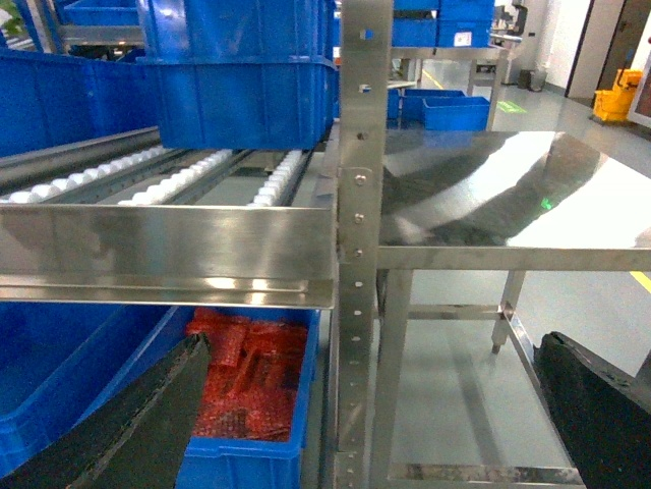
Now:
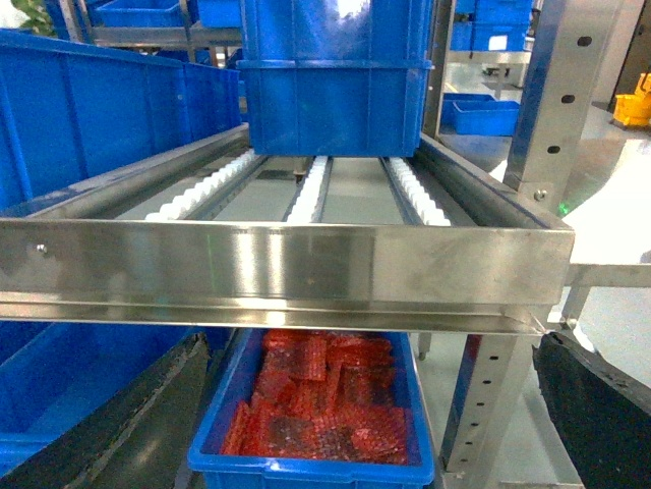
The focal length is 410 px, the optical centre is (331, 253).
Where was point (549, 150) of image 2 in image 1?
[359, 136]
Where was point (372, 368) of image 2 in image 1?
[286, 354]
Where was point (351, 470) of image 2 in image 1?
[219, 445]
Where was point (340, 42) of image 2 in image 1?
[233, 39]
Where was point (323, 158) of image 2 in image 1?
[225, 151]
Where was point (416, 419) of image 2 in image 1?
[298, 399]
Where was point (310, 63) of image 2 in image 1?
[205, 60]
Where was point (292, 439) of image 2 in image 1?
hidden
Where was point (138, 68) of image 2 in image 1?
[25, 64]
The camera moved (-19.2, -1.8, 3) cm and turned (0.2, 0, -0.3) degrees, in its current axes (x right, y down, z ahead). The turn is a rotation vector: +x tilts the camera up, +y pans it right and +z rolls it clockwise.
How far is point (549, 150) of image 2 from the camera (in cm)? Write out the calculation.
In image 1: (359, 136)
Lens distortion: small
With the camera's turn undone = (359, 136) rotated by (-0.2, 0, 0.3) degrees = (360, 138)
Parallax in x = 360 - 549 = -189 px
Pixels from centre = 360 - 331 = 29 px
Depth = (focal length * move right - pixels from centre * move ahead) / parallax = (410 * (-19.2) - 29 * 3) / (-189) = (-7872 - 87) / (-189) = -7959 / (-189) = 42.1 cm
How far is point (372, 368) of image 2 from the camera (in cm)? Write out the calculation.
In image 1: (286, 354)
Lens distortion: small
With the camera's turn undone = (286, 354) rotated by (-0.2, 0, 0.3) degrees = (285, 355)
Parallax in x = 285 - 372 = -87 px
Pixels from centre = 285 - 331 = -46 px
Depth = (focal length * move right - pixels from centre * move ahead) / parallax = (410 * (-19.2) - (-46) * 3) / (-87) = (-7872 - (-138)) / (-87) = -7734 / (-87) = 88.9 cm
